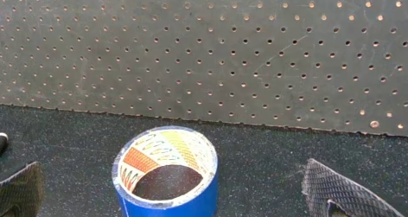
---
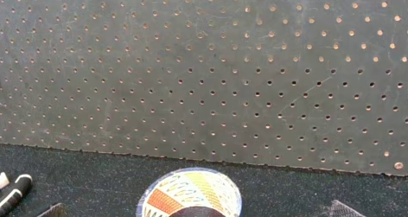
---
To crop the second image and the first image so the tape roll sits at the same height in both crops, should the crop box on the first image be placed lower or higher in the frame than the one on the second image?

Higher.

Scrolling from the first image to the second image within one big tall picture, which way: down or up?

Up.

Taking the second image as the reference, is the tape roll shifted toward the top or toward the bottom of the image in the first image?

Toward the top.

